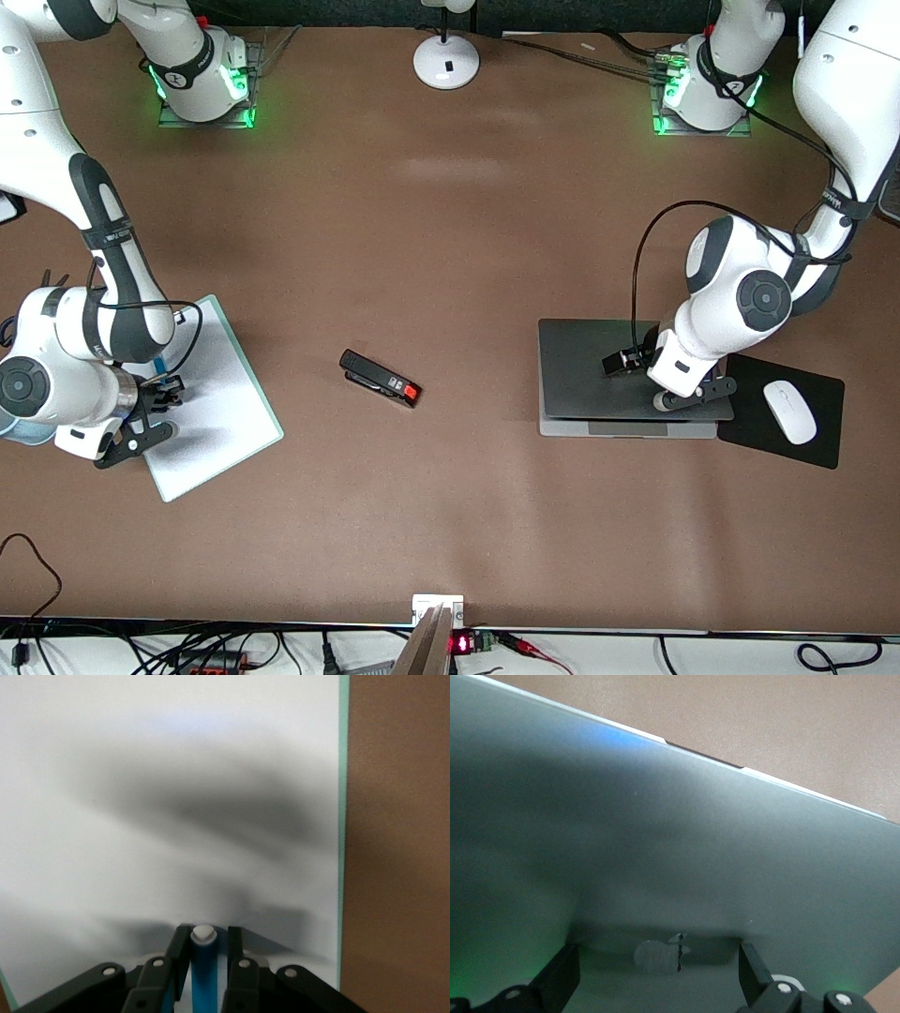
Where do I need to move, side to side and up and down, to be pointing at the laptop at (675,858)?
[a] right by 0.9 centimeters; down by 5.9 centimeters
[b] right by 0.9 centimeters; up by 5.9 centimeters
[b] right by 0.9 centimeters; up by 5.9 centimeters
